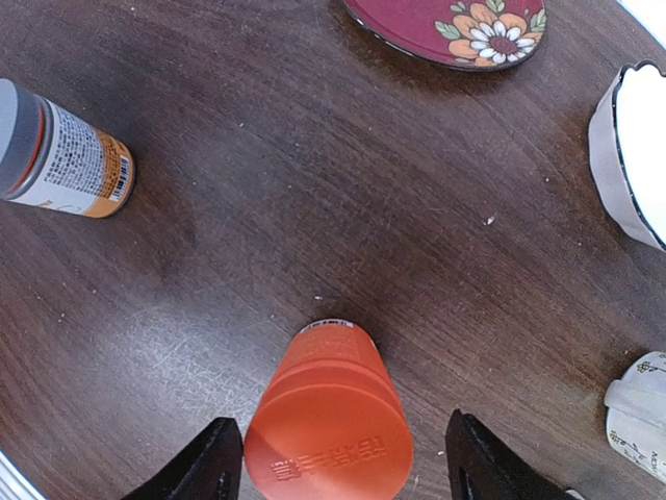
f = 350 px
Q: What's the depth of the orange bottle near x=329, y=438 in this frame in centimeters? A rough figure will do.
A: 9 centimetres
